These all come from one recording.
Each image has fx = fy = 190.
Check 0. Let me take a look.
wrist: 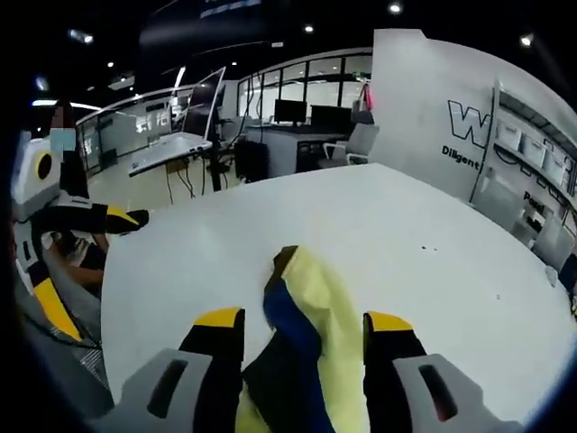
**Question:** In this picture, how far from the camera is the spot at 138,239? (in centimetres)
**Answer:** 30 centimeters

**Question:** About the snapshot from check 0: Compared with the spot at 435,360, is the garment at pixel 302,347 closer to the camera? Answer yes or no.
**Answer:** No

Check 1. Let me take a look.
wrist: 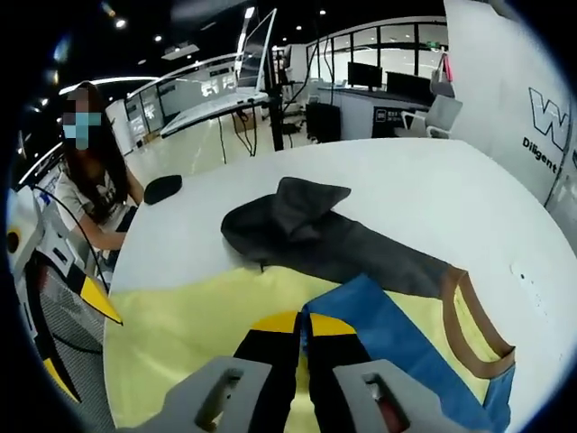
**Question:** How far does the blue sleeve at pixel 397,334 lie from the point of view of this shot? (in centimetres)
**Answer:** 12 centimeters

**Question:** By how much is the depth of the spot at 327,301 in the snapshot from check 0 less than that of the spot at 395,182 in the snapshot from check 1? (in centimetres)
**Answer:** 10 centimeters

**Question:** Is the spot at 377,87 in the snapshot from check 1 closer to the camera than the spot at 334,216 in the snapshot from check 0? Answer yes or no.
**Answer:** No

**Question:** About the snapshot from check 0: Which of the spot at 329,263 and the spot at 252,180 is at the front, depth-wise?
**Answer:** The spot at 329,263

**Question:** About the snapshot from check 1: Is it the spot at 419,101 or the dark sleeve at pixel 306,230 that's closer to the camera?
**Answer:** The dark sleeve at pixel 306,230

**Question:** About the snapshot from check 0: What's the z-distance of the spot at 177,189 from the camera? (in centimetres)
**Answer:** 239 centimeters

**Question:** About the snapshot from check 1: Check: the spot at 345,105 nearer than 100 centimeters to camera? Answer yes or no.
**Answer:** No

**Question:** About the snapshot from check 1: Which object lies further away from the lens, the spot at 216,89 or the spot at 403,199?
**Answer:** The spot at 216,89

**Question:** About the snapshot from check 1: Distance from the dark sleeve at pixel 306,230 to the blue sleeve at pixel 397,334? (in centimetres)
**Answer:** 14 centimeters

